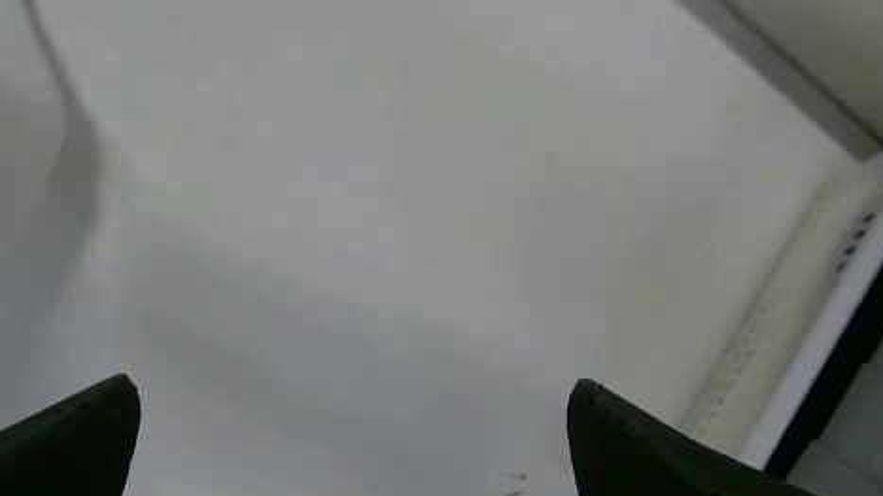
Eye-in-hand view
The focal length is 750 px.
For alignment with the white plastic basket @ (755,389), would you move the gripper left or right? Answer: Right
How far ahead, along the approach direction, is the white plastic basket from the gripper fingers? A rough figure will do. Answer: 13 centimetres
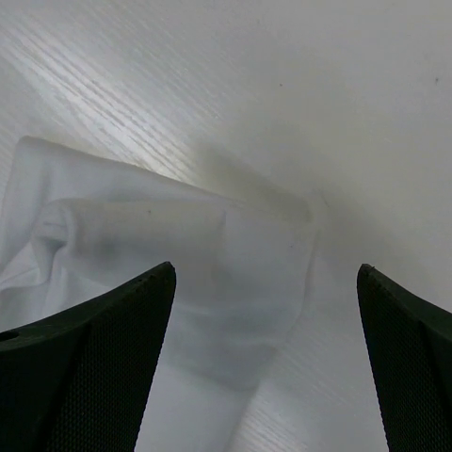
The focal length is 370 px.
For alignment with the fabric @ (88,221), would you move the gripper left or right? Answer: Left
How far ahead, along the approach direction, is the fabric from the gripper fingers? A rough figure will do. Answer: 5 centimetres
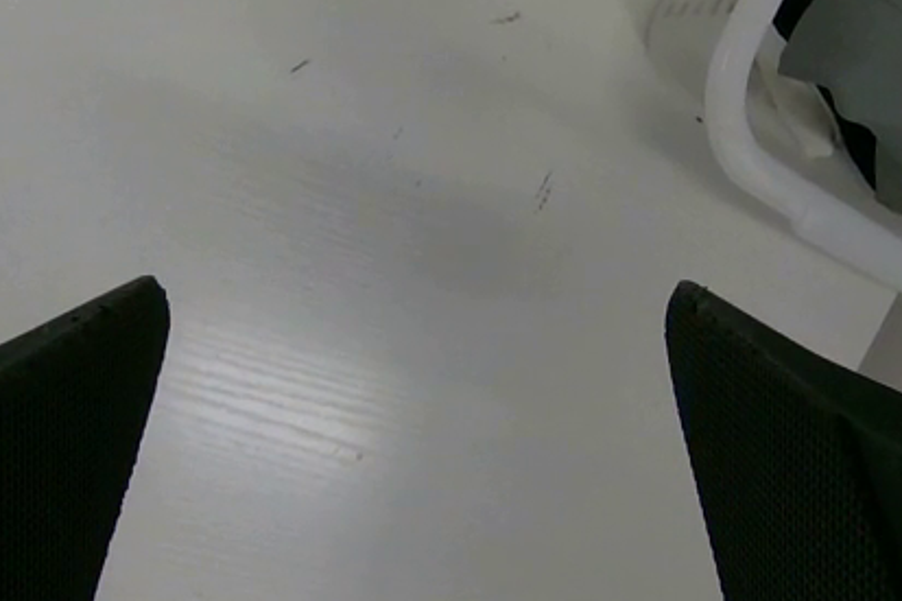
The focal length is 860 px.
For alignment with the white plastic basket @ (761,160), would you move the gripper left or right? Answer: Right
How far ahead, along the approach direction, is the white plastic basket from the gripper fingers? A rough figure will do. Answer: 10 centimetres
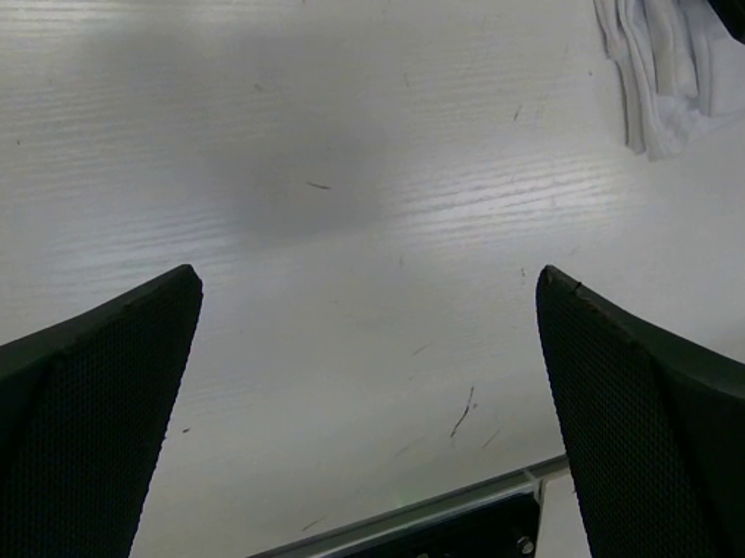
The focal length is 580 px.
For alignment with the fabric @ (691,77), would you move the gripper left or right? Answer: Right
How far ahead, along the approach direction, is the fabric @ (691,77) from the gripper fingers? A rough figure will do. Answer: 20 centimetres
